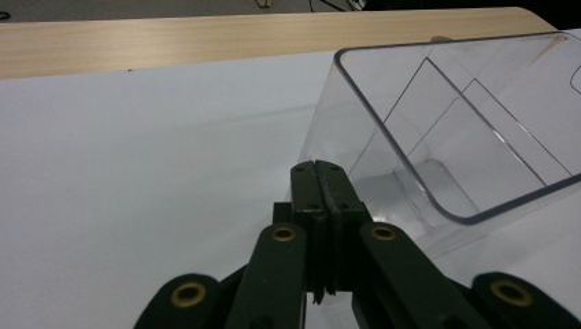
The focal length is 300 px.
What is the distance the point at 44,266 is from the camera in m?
0.13

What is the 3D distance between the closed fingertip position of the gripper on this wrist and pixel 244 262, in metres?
0.07

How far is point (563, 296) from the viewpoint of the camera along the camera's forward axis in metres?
0.17

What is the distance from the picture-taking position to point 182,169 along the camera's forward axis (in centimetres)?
17.4

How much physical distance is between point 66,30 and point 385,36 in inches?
12.76

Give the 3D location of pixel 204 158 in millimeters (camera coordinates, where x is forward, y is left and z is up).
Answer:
(181, 52, 4)

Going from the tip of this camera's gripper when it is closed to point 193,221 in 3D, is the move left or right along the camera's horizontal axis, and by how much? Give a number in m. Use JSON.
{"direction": "left", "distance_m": 0.061}

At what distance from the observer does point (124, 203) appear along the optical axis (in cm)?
15.5

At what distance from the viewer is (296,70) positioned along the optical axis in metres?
0.25

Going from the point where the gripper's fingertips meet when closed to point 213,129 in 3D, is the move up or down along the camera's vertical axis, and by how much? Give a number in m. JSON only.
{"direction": "up", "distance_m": 0.031}

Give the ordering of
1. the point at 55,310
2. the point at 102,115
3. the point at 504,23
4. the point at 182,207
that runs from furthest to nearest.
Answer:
the point at 504,23 → the point at 102,115 → the point at 182,207 → the point at 55,310

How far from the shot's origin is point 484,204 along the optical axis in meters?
0.20

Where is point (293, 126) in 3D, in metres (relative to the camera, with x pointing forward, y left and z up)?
(0.211, -0.003, 0.027)

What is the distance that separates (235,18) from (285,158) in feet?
0.67

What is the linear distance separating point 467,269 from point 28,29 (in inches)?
14.82

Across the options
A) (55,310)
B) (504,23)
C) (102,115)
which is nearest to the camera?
(55,310)

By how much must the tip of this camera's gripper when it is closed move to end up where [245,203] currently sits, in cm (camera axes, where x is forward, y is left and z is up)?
(5.5, 3.5, -1.4)

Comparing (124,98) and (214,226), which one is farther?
(124,98)

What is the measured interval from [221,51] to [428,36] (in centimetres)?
26.3

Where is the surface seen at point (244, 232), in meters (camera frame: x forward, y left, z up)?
(0.159, 0.024, -0.036)

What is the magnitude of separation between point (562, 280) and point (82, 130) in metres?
0.30

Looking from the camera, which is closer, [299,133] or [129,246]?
[129,246]

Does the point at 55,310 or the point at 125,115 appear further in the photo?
the point at 125,115

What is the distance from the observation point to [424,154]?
0.21 meters

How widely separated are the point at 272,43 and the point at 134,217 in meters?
0.22

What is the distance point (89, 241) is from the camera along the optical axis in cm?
14.1

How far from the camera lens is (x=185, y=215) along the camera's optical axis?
0.518 ft
